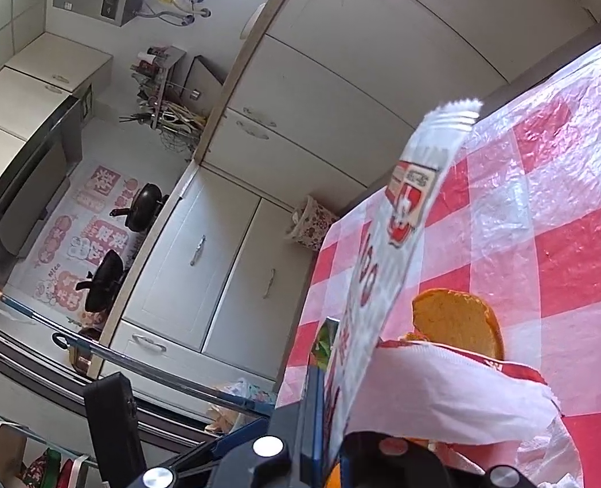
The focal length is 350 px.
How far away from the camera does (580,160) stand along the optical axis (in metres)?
0.172

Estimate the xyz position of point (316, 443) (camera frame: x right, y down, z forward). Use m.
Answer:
(0.003, 0.050, 0.079)

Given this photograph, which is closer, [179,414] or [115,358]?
[115,358]

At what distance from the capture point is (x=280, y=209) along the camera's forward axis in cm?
170.5

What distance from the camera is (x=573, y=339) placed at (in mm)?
133

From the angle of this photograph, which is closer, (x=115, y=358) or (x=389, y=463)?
(x=389, y=463)

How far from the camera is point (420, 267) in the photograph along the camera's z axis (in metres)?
0.287

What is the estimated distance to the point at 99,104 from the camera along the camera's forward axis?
75.72 inches

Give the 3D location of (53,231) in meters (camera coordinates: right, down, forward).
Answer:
(-1.376, -0.117, 1.610)

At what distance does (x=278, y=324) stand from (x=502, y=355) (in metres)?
1.348

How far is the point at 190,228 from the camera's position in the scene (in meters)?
1.462

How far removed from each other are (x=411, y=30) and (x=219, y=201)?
3.550 feet

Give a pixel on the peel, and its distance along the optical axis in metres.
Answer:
[463,321], 0.186 metres

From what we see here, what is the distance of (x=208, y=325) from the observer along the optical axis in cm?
133.1

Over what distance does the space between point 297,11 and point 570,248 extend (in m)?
1.038

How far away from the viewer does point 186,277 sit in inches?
53.92

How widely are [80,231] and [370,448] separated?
6.713 ft

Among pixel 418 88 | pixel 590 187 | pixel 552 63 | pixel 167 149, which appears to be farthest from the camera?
pixel 167 149
